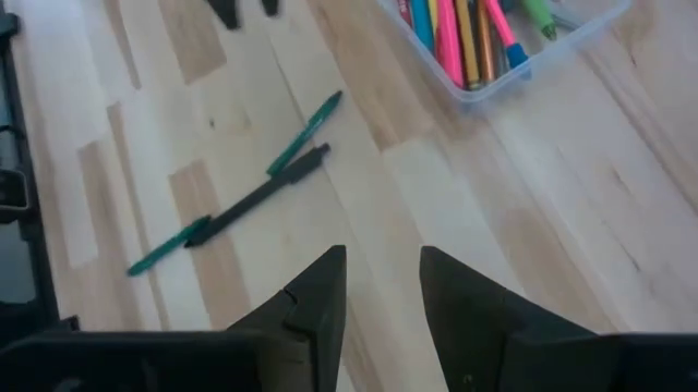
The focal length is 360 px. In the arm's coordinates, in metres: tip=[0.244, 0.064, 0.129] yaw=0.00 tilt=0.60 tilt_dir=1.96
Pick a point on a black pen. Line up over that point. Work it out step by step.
Black pen: pixel (309, 162)
Spot straight below the gripper: (417, 264)
Gap right in the picture ≈ -0.082 m
Gap up in the picture ≈ 0.079 m
Picture right, in the arm's axes = (cos(yaw), sin(yaw)) = (cos(0.00), sin(0.00)) = (1.000, 0.000)
Picture up, in the arm's axes = (-sin(yaw), cos(yaw)) = (0.000, 1.000)
Move = gap right × picture right + gap up × picture up = -0.082 × (1.000, 0.000) + 0.079 × (0.000, 1.000) = (-0.082, 0.079) m
Goal = tip + move = (0.244, 0.064) + (-0.082, 0.079) = (0.162, 0.143) m
Distance to move = √((-0.082)² + 0.079²) = 0.114 m
Lined up to begin with (within 0.02 m)? 0.114 ≥ 0.02, so no
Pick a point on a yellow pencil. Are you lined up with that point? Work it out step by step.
Yellow pencil: pixel (473, 54)
Spot straight below the gripper: (417, 264)
Gap right in the picture ≈ 0.045 m
Gap up in the picture ≈ 0.144 m
Picture right, in the arm's axes = (cos(yaw), sin(yaw)) = (cos(0.00), sin(0.00)) = (1.000, 0.000)
Picture up, in the arm's axes = (-sin(yaw), cos(yaw)) = (0.000, 1.000)
Move = gap right × picture right + gap up × picture up = 0.045 × (1.000, 0.000) + 0.144 × (0.000, 1.000) = (0.045, 0.144) m
Goal = tip + move = (0.244, 0.064) + (0.045, 0.144) = (0.289, 0.208) m
Distance to move = √(0.045² + 0.144²) = 0.151 m
Lined up (within 0.02 m)? 0.151 ≥ 0.02, so no
